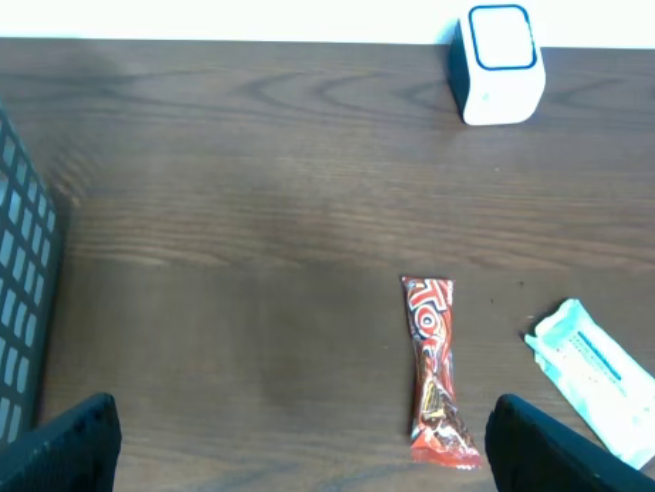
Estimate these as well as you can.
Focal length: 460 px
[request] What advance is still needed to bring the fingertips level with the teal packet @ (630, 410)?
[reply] About 0.209 meters.
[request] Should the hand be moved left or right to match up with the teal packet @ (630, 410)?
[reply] Right, that's it.
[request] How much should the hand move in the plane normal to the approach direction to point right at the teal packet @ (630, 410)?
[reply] Go 0.269 meters right and 0.204 meters down.
